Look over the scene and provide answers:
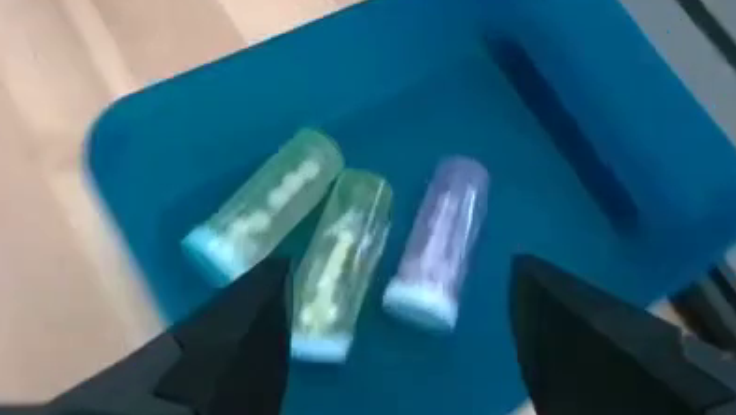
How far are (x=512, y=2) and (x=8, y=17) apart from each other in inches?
8.02

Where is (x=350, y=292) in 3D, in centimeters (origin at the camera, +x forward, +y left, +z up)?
(21.1, 0.6, -3.0)

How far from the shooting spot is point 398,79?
0.255 metres

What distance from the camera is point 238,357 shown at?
0.073 m

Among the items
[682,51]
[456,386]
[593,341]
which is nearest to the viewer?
[593,341]

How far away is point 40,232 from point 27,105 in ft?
0.168

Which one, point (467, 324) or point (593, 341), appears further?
point (467, 324)

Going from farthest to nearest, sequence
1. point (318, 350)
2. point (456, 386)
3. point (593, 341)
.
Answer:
1. point (456, 386)
2. point (318, 350)
3. point (593, 341)

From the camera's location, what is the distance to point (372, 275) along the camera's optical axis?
0.228m

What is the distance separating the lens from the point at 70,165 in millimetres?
216

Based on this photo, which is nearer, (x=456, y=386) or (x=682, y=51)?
(x=456, y=386)

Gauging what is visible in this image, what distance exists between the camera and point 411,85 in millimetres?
261

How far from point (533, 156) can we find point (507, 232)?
1.53 inches

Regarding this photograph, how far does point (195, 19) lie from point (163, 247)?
10.2 cm

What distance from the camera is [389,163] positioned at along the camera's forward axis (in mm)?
249

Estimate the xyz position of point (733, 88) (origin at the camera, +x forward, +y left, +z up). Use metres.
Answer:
(1.319, -0.791, 0.258)

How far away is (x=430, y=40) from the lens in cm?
24.6

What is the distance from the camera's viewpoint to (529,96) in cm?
27.1

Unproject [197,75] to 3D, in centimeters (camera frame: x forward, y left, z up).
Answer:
(16.9, 4.9, 3.8)

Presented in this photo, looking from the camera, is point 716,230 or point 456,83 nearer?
point 716,230

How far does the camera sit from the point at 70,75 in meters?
0.227

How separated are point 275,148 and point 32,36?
0.351 feet

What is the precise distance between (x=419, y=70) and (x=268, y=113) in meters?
0.078
